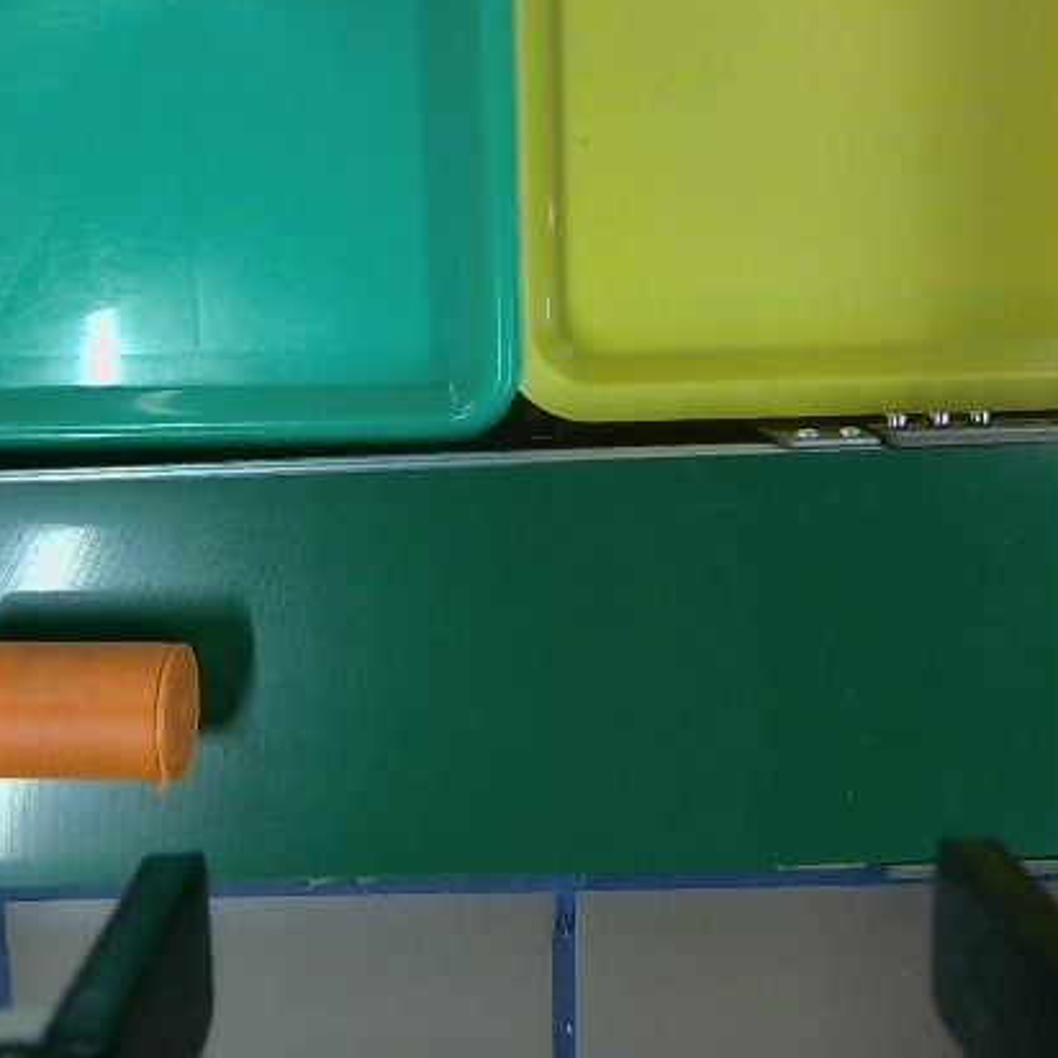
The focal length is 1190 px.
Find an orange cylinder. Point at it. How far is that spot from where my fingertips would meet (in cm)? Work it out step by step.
Where the fingertips would meet: at (563, 871), depth ≈ 16.0 cm
Orange cylinder: at (11, 710), depth ≈ 40.2 cm
Ahead = object depth - fingertip depth = 40.2 - 16.0 = 24.2 cm
Right of the fingertips ≈ -16.8 cm
Down from the fingertips ≈ 3.3 cm
Straight-line distance = √(ahead² + right² + down²) = √(24.2² + (-16.8)² + 3.3²) = 29.6 cm
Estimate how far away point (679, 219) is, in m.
0.466
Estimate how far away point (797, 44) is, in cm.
45.6
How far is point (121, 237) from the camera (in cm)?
46.9
